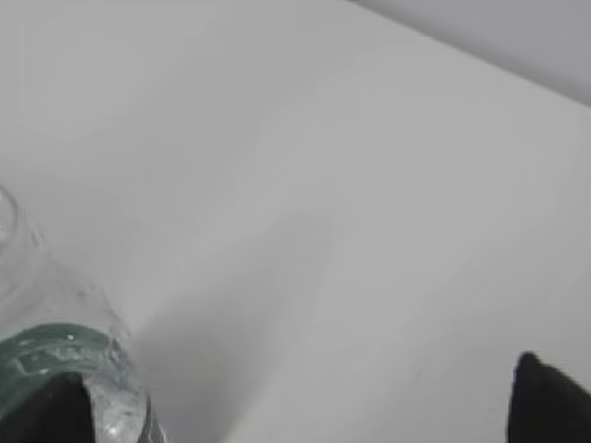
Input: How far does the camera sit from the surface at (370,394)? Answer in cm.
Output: The z-distance from the camera to the surface at (370,394) is 34.9cm.
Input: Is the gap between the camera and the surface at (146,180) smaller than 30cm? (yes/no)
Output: no
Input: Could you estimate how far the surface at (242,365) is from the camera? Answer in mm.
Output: Measured from the camera, the surface at (242,365) is 358mm away.
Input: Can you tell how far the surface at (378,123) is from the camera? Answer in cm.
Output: The z-distance from the camera to the surface at (378,123) is 45.0cm.
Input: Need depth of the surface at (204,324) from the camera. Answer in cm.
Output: The surface at (204,324) is at a depth of 37.1cm.
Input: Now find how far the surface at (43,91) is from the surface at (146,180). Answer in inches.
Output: The distance separating the surface at (146,180) and the surface at (43,91) is roughly 3.7in.
